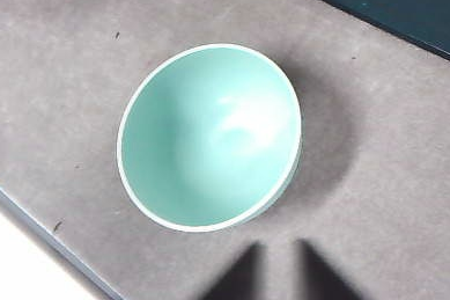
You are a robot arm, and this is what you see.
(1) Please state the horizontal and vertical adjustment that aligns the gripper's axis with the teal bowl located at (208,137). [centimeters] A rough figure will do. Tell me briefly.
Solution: Move 5 cm left and 7 cm down.
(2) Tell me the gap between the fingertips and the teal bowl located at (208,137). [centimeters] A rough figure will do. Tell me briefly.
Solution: I estimate 26 cm.
